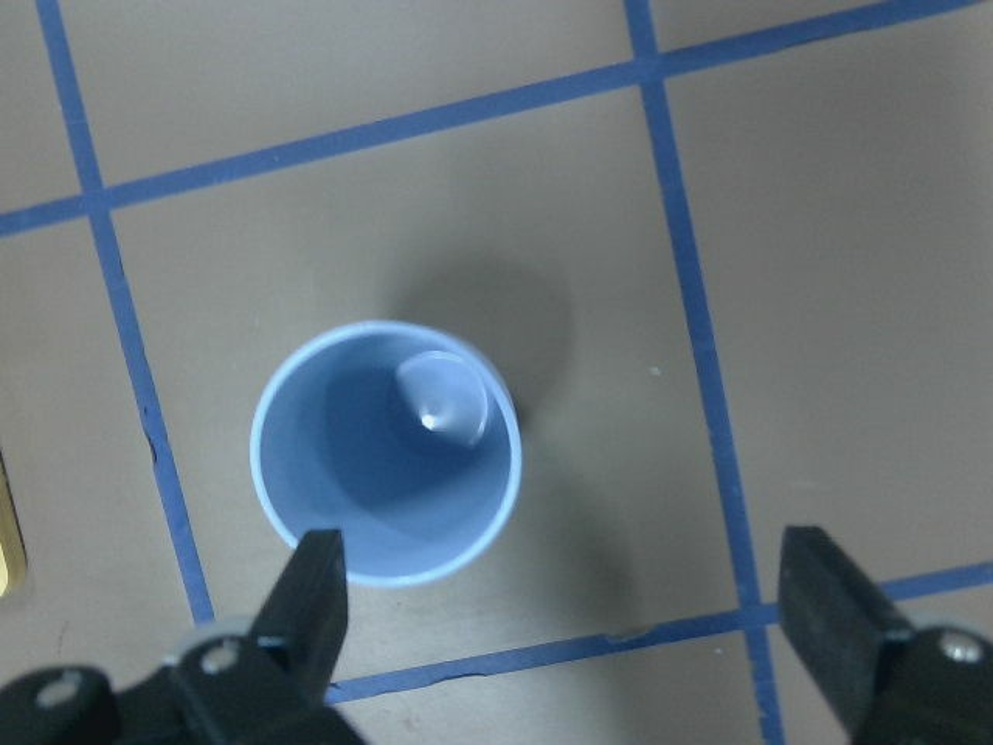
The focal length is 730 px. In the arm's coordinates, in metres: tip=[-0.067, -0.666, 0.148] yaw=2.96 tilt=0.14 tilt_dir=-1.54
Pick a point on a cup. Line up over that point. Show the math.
Cup: pixel (388, 435)
Where the gripper would land: (555, 435)
Error right in the picture: about -0.069 m
Error up in the picture: about 0.001 m
Picture right, in the arm's axes = (cos(yaw), sin(yaw)) = (cos(2.96), sin(2.96)) = (-0.984, 0.181)
Picture up, in the arm's axes = (-sin(yaw), cos(yaw)) = (-0.181, -0.984)
Move = error right * picture right + error up * picture up = -0.069 * (-0.984, 0.181) + 0.001 * (-0.181, -0.984) = (0.068, -0.013) m
New position = tip + move = (-0.067, -0.666) + (0.068, -0.013) = (0.001, -0.679) m
Distance to move = sqrt(0.068^2 + (-0.013)^2) = 0.069 m
Lined up before the move (within 0.02 m)? 0.069 >= 0.02, so no
